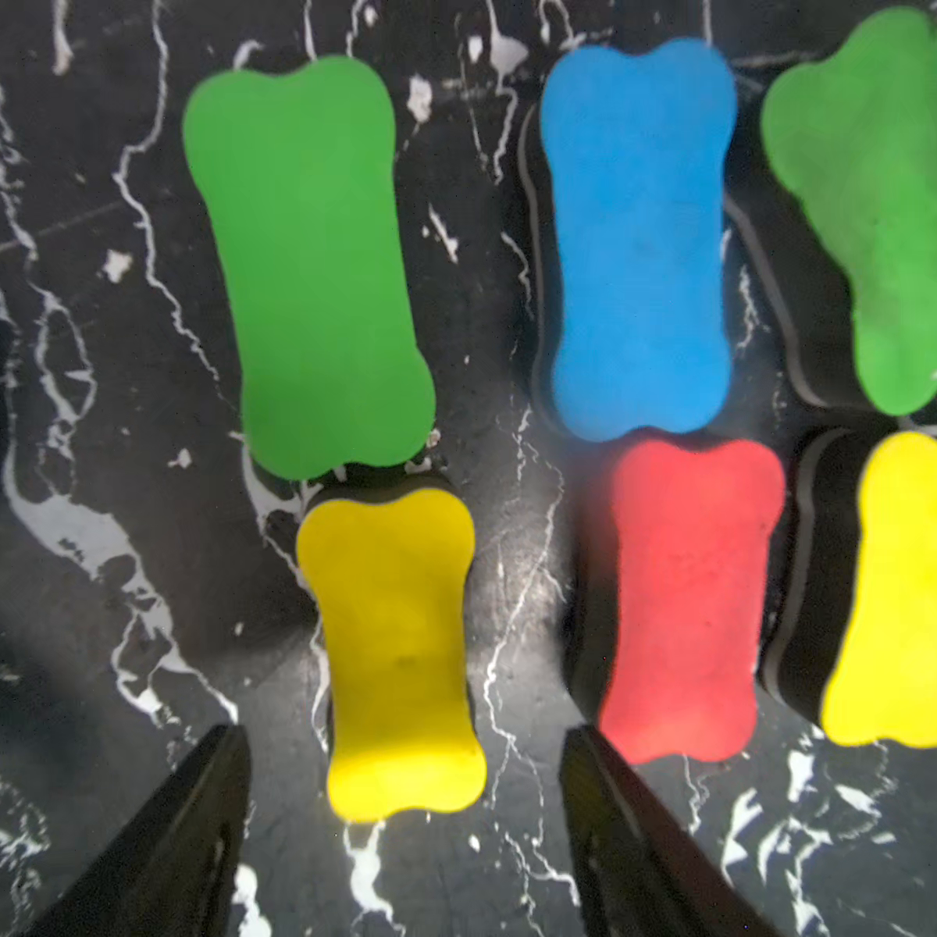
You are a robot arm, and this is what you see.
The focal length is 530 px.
1. Tell me how long the red eraser at (698, 505) is, end to end. No need to be exact. Say it as you would aloud.
Seven centimetres.
2. From this photo, how wide is the red eraser at (698, 505)? No need to be exact. Say it as you would aloud.
Three centimetres.
3. the green eraser at (286, 138), width
No need to be exact. Say it as you would aloud.
Three centimetres.
